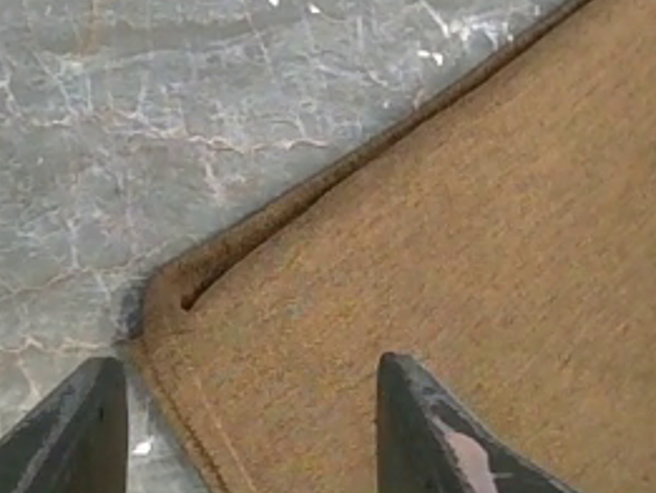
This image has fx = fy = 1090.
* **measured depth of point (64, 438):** 4.3 inches.
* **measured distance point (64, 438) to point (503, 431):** 10.5 inches.
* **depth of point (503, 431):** 14.1 inches.
